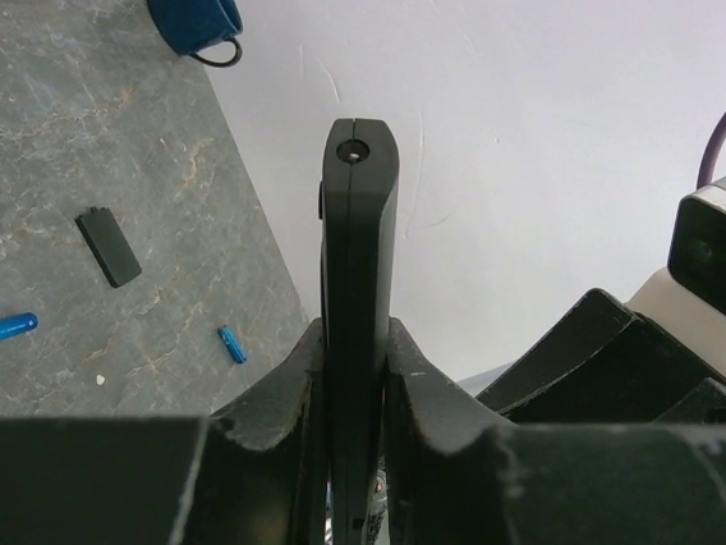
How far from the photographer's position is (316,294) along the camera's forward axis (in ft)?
2.660

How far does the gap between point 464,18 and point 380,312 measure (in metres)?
0.750

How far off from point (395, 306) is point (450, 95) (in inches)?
13.28

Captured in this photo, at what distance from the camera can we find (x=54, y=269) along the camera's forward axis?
31.4 cm

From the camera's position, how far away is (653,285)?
19.1cm

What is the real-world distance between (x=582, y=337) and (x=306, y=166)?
0.646 meters

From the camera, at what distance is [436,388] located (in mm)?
96

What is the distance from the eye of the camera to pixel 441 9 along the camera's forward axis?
72.2 centimetres

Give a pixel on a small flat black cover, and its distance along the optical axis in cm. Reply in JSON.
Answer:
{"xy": [109, 246], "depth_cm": 36.8}

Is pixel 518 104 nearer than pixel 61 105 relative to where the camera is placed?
No

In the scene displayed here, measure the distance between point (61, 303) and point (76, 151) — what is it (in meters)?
0.131

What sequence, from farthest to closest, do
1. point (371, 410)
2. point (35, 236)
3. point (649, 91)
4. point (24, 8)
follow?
point (649, 91) > point (24, 8) > point (35, 236) > point (371, 410)

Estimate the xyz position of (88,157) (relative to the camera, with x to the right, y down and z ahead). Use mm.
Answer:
(-214, -89, 389)

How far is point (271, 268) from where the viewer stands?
2.324ft

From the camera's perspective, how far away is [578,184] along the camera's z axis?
2.486 feet

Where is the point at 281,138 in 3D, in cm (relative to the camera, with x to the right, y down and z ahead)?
(-12.5, -20.6, 77.2)

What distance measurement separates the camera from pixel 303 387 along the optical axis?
3.77 inches

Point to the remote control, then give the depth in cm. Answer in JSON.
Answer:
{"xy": [358, 215], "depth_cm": 7.8}

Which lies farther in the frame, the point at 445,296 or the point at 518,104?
the point at 445,296
